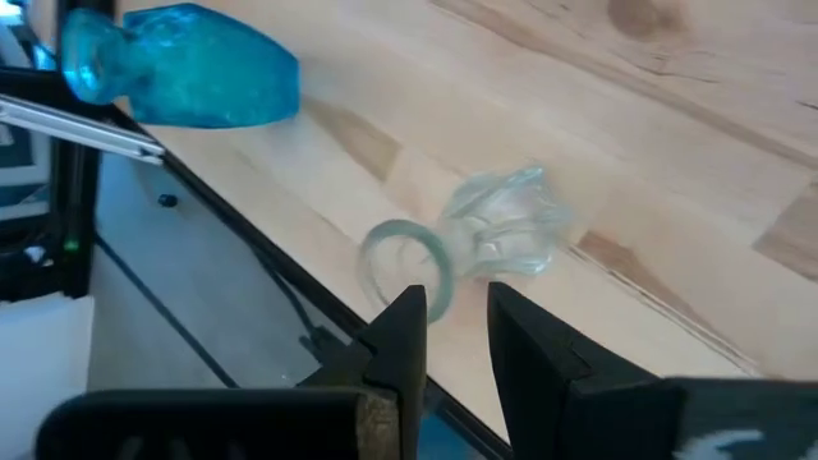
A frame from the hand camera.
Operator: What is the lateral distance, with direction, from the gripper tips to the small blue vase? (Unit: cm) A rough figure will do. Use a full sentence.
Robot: To line the gripper up with the small blue vase, it needs to move 13 centimetres left.
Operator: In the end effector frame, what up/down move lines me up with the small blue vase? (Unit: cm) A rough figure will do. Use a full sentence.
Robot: On the wrist cam picture, the small blue vase is away from where the fingers aim, vertically, by 6 centimetres up.
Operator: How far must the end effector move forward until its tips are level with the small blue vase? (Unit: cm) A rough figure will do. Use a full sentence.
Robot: In the pointing direction, the distance still to close between the jaws and the small blue vase is 16 centimetres.
